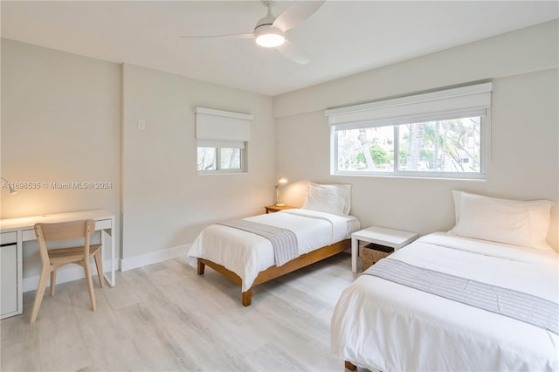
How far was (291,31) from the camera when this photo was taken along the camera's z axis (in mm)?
2398

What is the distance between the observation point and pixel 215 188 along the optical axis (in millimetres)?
4062

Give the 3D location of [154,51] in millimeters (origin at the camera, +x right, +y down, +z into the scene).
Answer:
(-1320, -1421, 2818)

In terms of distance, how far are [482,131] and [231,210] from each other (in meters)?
3.39

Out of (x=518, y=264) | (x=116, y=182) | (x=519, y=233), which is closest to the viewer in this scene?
(x=518, y=264)

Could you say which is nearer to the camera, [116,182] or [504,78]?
[504,78]

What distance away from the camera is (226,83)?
3990 millimetres

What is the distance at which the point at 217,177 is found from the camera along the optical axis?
4.07m

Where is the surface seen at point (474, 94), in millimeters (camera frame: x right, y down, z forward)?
(1981, -926, 2717)

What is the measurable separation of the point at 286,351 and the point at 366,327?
0.66 metres

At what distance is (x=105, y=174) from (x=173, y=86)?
1397 mm

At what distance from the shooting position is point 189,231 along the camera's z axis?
12.5 ft

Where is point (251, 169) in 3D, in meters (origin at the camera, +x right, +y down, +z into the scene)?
(-0.47, -0.27, 4.55)

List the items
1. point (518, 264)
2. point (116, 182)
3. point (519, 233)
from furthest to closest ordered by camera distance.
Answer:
point (116, 182), point (519, 233), point (518, 264)

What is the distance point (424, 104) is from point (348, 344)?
8.95ft

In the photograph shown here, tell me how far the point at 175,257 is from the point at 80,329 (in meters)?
1.59

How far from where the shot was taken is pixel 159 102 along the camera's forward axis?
344 cm

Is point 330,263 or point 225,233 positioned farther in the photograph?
point 330,263

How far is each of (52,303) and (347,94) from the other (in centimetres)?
404

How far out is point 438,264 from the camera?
187 centimetres

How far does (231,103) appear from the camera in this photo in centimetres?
420

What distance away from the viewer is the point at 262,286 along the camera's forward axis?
9.27ft
